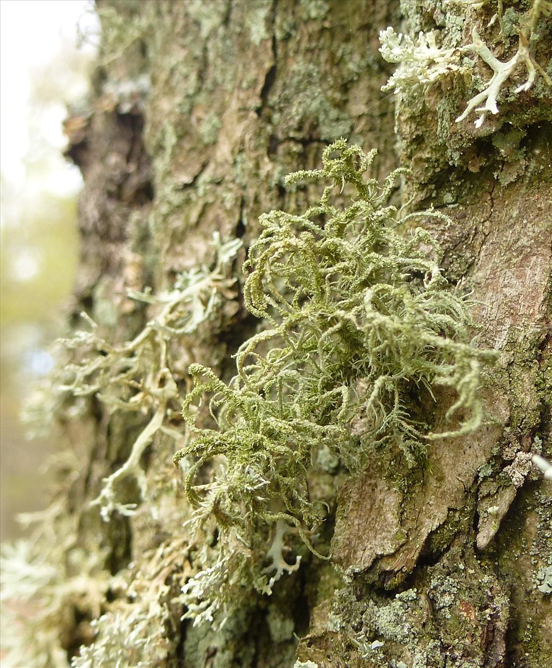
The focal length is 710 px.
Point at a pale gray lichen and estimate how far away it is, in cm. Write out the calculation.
Pixel: (139, 367)
Edges: (94, 503), (218, 235)
Span in the image = sqrt((218 - 94)^2 + (503 - 235)^2) = 295 px
Actual span ≈ 4.5 cm
Distance from the camera = focal length * actual span / span in the image = 710 * 4.5 / 295 = 10.8 cm
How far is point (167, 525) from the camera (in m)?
0.105
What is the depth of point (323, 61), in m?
0.108
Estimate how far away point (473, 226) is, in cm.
9.1
